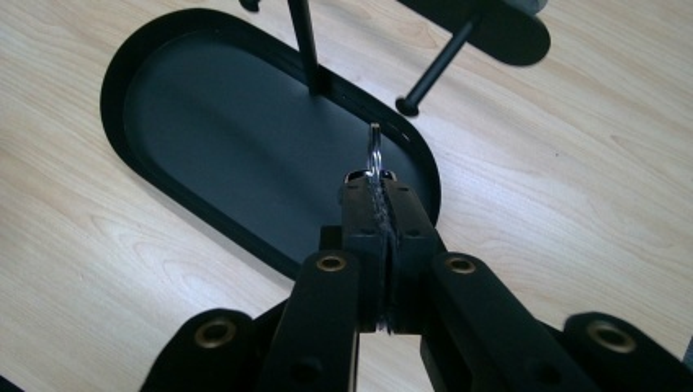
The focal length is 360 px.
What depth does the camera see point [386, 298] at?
8.4 cm
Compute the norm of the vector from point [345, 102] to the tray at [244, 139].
9.5 cm
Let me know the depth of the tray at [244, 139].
31.1 cm
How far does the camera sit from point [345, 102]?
31.0 cm
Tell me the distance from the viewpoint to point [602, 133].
31.0 cm
